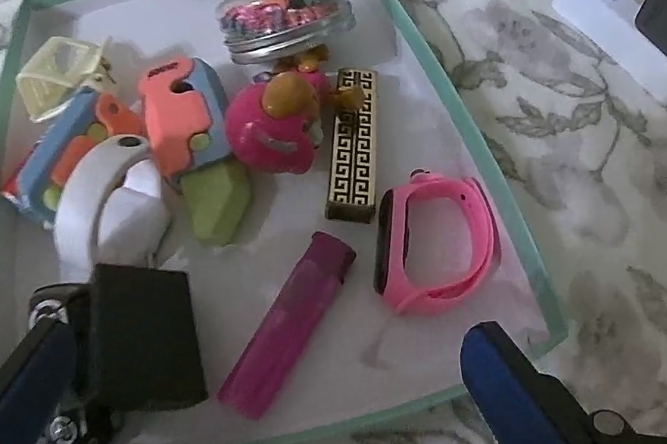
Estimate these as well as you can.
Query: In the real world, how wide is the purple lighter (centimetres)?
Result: The purple lighter: about 1.9 cm.
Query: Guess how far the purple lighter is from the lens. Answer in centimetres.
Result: Looks like 17.9 cm.
